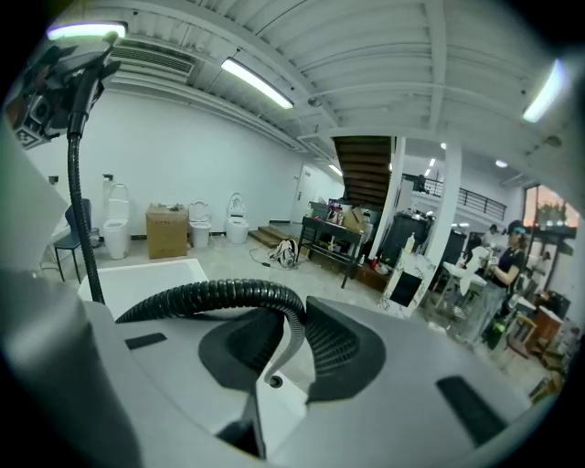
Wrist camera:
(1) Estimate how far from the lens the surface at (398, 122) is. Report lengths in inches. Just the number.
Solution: 61.8
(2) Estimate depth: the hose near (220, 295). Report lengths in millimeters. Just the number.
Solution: 77
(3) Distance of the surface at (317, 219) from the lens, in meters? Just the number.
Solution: 2.164
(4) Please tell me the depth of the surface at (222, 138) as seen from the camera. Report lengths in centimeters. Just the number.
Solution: 221.3
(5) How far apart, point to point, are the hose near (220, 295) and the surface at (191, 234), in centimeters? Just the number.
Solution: 254.9
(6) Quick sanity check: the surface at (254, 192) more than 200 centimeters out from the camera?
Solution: yes
